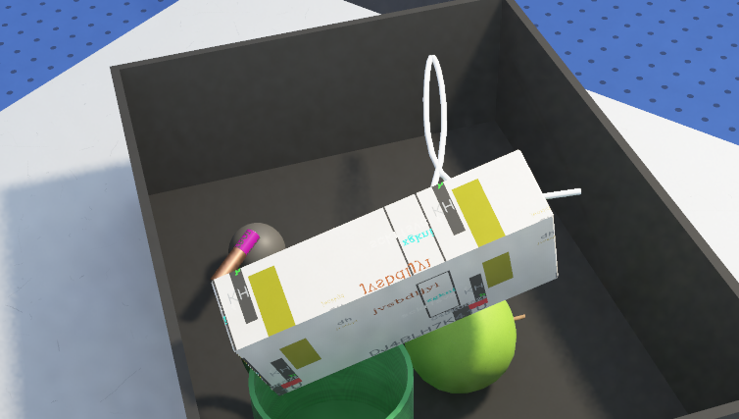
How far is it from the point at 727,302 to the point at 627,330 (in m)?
0.13

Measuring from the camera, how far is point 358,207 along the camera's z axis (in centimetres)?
80.2

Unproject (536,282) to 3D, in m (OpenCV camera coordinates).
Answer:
(0.091, 0.039, 0.574)

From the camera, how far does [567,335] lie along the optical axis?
2.301ft

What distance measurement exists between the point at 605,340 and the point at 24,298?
15.83 inches

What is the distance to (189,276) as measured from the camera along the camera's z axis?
0.75 m

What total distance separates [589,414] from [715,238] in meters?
0.20

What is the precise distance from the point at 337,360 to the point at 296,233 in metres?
0.23

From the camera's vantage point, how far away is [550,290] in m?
0.73

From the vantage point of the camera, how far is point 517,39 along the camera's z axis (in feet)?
2.58

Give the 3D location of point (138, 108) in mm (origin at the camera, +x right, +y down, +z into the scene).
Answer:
(-167, -73, 767)

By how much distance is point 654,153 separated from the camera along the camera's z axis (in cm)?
84.3

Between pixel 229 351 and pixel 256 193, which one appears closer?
pixel 229 351

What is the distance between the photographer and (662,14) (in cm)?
255.1

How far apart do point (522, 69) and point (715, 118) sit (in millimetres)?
1580

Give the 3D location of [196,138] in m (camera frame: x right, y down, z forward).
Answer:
(-0.130, -0.053, 0.799)

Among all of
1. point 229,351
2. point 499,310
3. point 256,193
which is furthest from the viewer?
point 256,193

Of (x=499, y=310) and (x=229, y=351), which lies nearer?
(x=499, y=310)

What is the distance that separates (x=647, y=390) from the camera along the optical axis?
0.67 meters

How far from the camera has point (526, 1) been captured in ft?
8.57

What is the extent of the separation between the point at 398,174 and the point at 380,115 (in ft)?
0.16

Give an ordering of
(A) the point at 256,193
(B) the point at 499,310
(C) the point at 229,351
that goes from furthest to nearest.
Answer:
(A) the point at 256,193, (C) the point at 229,351, (B) the point at 499,310
